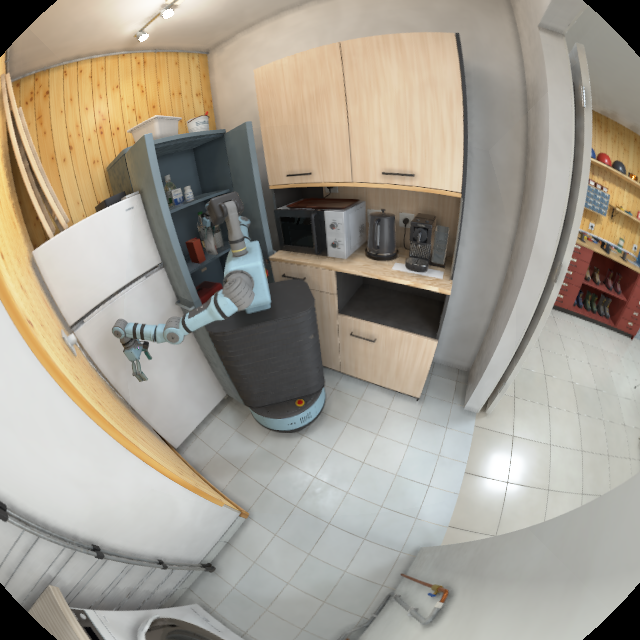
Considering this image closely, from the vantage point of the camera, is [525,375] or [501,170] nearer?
[501,170]

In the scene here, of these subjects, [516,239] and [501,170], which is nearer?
[501,170]

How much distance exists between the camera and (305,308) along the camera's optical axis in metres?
1.032

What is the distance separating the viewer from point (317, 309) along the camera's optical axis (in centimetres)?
145.7

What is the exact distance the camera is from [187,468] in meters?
1.032

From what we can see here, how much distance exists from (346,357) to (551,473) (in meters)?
1.630

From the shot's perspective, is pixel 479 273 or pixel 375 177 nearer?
pixel 375 177

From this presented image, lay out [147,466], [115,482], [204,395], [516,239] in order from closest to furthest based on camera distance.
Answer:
1. [115,482]
2. [147,466]
3. [516,239]
4. [204,395]

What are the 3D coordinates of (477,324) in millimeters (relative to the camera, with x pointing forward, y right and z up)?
(1390, 1017, -29)

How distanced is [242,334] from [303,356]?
12.48 inches

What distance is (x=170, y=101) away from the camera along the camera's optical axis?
1.022 meters

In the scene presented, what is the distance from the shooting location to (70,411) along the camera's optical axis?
300 millimetres

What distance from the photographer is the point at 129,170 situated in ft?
2.542

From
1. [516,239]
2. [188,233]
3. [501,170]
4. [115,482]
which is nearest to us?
[115,482]

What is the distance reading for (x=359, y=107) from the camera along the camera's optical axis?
0.763 meters

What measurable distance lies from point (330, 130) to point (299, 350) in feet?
3.348

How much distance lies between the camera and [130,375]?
95.9cm

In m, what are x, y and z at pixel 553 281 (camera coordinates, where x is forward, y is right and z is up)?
(0.744, 1.024, 0.169)

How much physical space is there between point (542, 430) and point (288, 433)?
1.743 m

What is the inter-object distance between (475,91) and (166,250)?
163.3 centimetres

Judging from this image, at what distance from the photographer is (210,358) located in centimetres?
137.4

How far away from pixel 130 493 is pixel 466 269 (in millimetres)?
1772

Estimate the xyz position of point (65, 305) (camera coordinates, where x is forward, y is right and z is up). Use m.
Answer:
(0.620, -1.012, 0.058)
